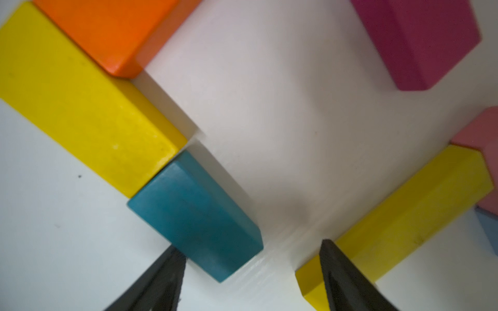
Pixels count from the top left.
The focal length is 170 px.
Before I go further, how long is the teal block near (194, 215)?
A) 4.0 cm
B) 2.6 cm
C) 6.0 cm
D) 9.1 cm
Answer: C) 6.0 cm
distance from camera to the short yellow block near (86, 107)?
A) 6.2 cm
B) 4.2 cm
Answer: A) 6.2 cm
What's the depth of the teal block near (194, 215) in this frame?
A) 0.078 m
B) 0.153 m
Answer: A) 0.078 m
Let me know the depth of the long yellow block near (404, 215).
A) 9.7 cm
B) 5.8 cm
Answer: A) 9.7 cm
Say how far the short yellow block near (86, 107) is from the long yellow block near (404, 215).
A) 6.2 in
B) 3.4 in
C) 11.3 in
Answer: A) 6.2 in
